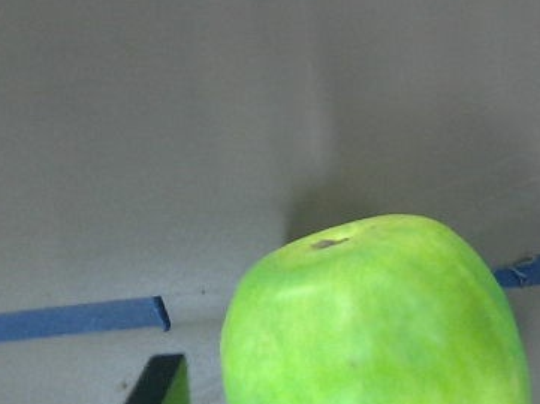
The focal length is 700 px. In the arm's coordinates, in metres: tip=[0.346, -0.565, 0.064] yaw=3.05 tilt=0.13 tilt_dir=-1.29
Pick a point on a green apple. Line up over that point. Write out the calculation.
Green apple: pixel (373, 350)
Going straight down, the gripper lands at: (394, 348)
Gap right in the image ≈ -0.005 m
Gap up in the image ≈ 0.000 m
Image right, in the arm's axes = (cos(yaw), sin(yaw)) = (cos(3.05), sin(3.05)) = (-0.996, 0.091)
Image up, in the arm's axes = (-sin(yaw), cos(yaw)) = (-0.091, -0.996)
Move = gap right × image right + gap up × image up = -0.005 × (-0.996, 0.091) + 0.000 × (-0.091, -0.996) = (0.005, 0.000) m
New position = tip + move = (0.346, -0.565) + (0.005, 0.000) = (0.351, -0.565) m
Length of the move = √(0.005² + 0.000²) = 0.005 m
Already lined up (within 0.02 m)? 0.005 < 0.02, so yes
